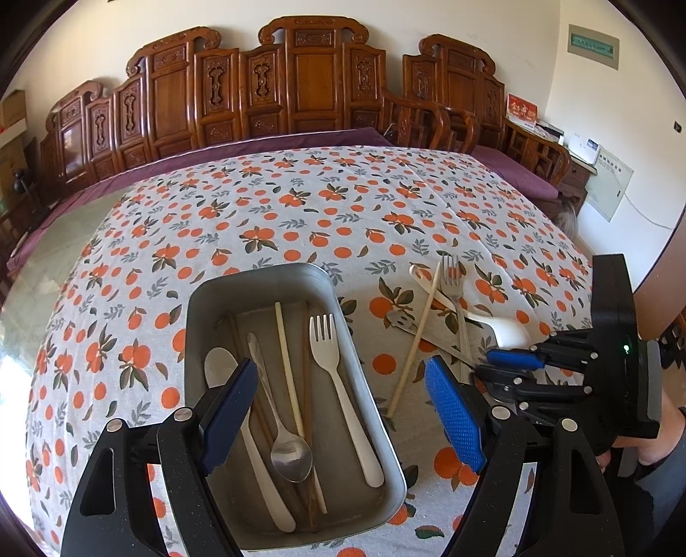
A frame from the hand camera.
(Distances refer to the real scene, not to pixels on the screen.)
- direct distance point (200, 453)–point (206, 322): 17.4 centimetres
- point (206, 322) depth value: 21.3 centimetres
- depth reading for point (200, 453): 6.0 centimetres
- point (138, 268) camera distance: 29.1 centimetres
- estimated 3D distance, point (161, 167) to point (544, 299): 132.2 centimetres
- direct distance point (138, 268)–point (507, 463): 41.9 centimetres
